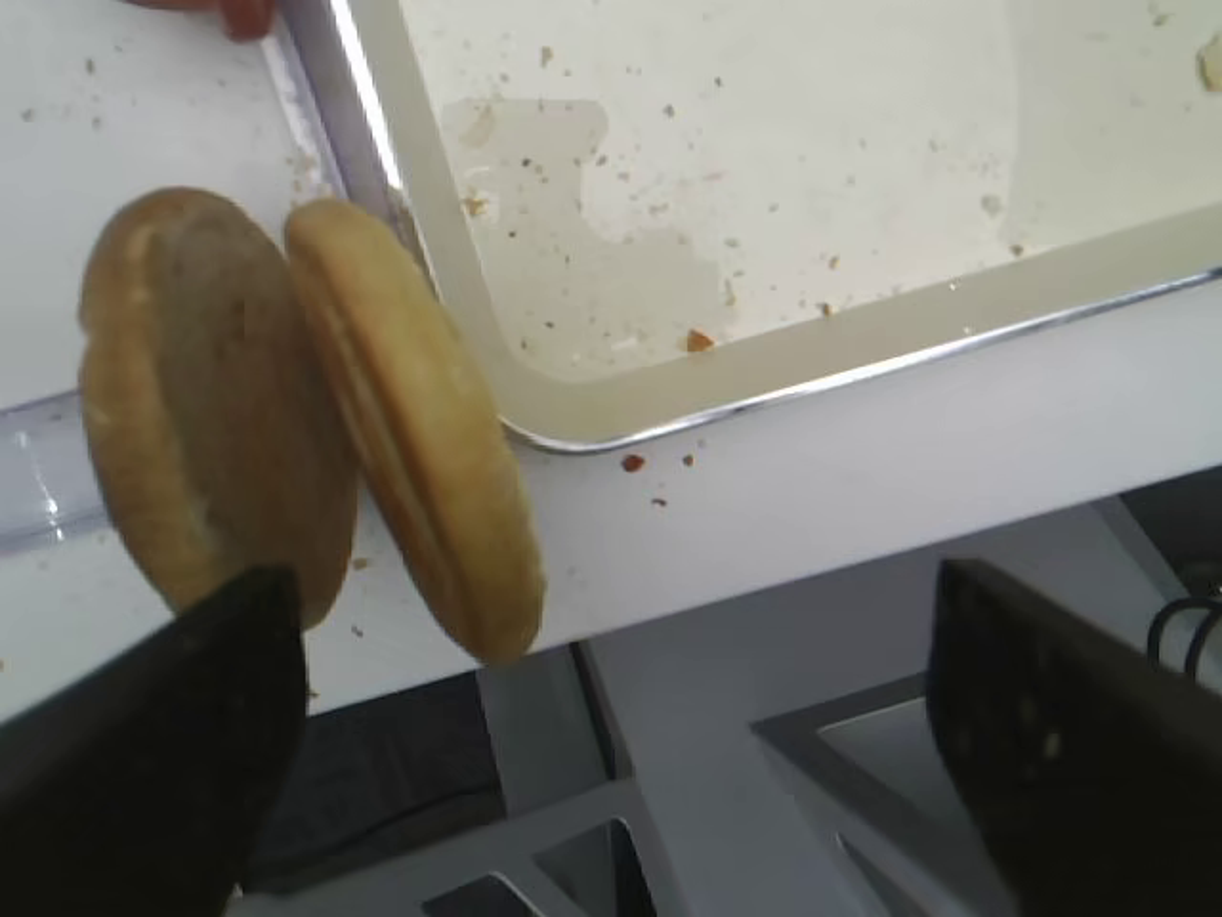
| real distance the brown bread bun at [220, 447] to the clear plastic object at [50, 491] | 11.1 cm |
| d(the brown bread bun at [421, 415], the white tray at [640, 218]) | 10.4 cm |
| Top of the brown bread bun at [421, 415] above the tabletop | 9.6 cm |
